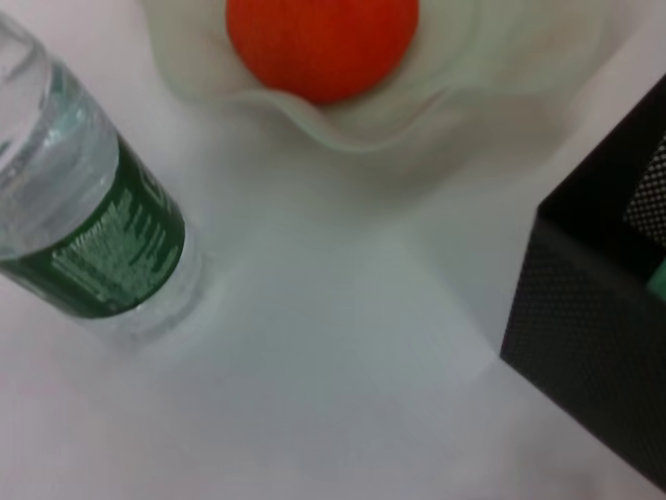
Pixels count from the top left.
Find the distance between pixel (333, 442) and the bottle seen at (88, 234).
=> About 0.107 m.
The bottle seen at (88, 234) vs pixel (333, 442): is the first one nearer the camera? Reply YES or NO.
=> YES
Tell me how far it is between pixel (563, 38) and pixel (276, 255).
=> About 0.158 m apart.
Could you estimate how far pixel (359, 77) is from the camera?
=> Close to 0.264 m.
